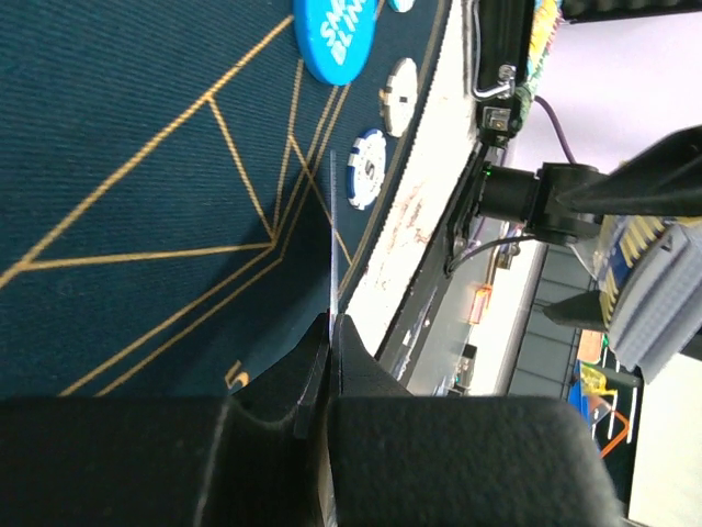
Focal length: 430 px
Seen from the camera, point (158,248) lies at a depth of 4 inches.
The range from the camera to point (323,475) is 2 inches.
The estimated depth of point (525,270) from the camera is 105 inches.
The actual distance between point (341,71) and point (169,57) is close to 3 inches.
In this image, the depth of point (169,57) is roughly 4 inches.
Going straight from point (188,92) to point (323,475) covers 4 inches.
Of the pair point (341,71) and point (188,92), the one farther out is point (341,71).
